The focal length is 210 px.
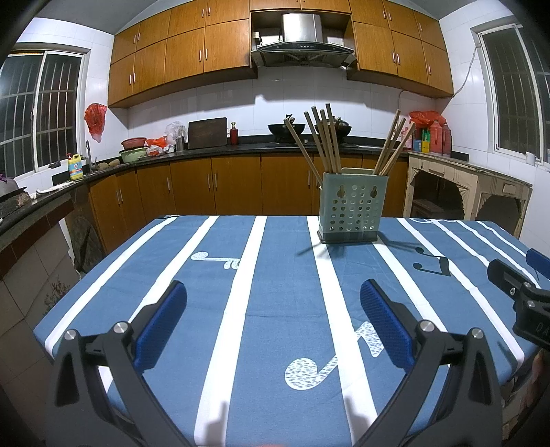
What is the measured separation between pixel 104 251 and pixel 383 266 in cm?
174.8

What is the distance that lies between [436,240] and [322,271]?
1.094ft

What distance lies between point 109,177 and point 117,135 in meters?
1.051

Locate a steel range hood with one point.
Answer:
(301,41)

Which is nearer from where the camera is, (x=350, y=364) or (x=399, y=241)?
(x=350, y=364)

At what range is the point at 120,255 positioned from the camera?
366mm

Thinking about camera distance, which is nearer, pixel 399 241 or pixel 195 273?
pixel 195 273

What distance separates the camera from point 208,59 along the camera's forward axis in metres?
1.355

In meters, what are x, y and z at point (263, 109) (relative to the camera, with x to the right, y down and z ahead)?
(-0.110, -1.130, 1.855)

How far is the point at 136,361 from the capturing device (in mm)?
54

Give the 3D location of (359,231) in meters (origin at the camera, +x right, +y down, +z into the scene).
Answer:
(0.177, 0.014, 0.417)

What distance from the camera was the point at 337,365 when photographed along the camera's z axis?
175 millimetres

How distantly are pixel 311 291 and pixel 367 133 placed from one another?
6.830 ft

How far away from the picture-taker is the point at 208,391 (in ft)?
0.485

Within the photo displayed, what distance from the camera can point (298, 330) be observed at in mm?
225

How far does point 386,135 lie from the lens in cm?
184.7

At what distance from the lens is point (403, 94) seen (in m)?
1.642

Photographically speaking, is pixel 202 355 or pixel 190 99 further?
pixel 190 99

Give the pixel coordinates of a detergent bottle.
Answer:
(76, 167)
